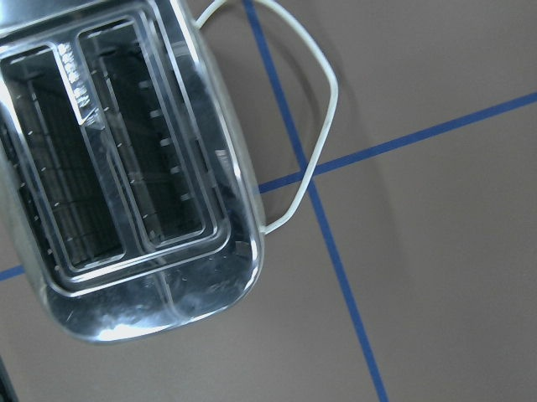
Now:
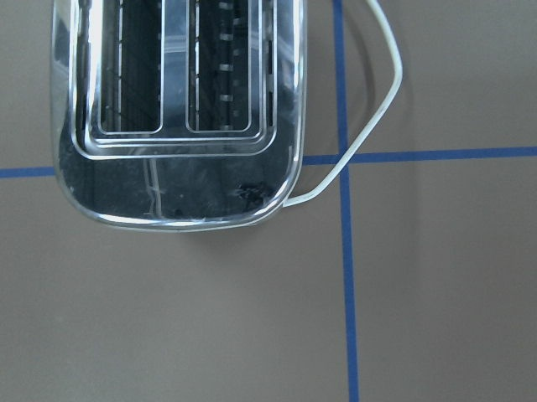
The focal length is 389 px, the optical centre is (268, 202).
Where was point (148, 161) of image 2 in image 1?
[125, 284]
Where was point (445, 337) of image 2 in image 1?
[442, 306]
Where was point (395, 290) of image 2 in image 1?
[387, 278]
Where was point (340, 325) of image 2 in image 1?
[346, 323]
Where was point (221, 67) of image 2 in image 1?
[164, 142]
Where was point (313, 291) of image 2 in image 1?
[314, 302]
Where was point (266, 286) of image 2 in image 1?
[270, 309]
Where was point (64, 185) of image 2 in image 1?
[58, 323]
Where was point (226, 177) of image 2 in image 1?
[198, 278]
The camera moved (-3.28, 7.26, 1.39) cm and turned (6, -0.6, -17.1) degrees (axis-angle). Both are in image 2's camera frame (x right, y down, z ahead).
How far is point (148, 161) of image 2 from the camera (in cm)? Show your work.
Match in image 1: (125, 284)
Lens distortion: small
With the camera's turn undone = (125, 284) rotated by (-6, 0.6, 17.1) degrees = (102, 280)
Shift in y = 280 − 161 = 119 px
Pixels from centre = 280 − 202 = 78 px
Depth = (focal length × move down − pixels from centre × move ahead) / shift = (389 × 7.26 − 78 × 1.39) / 119 = (2824.14 − 108.42) / 119 = 2715.72 / 119 = 22.8 cm
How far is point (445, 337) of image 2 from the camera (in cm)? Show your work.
Match in image 1: (442, 306)
Lens distortion: small
With the camera's turn undone = (442, 306) rotated by (-6, 0.6, 17.1) degrees = (408, 401)
Shift in y = 401 − 337 = 64 px
Pixels from centre = 401 − 202 = 199 px
Depth = (focal length × move down − pixels from centre × move ahead) / shift = (389 × 7.26 − 199 × 1.39) / 64 = (2824.14 − 276.61) / 64 = 2547.53 / 64 = 39.8 cm
